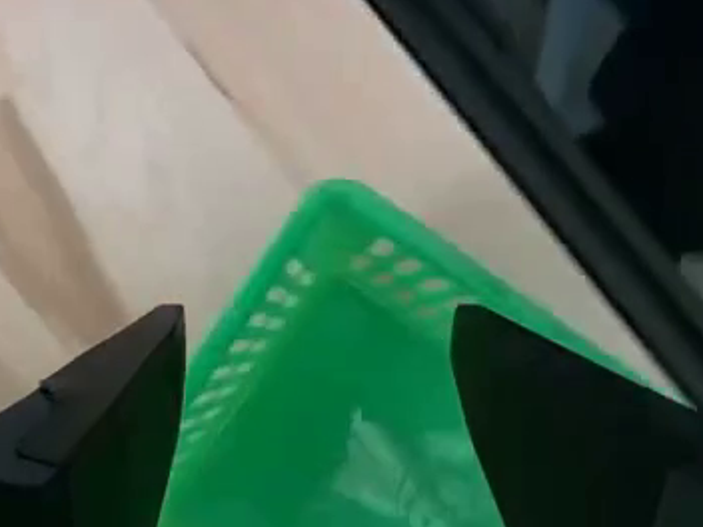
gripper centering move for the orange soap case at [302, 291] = Can't see any orange soap case.
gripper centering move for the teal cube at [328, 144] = No teal cube visible.
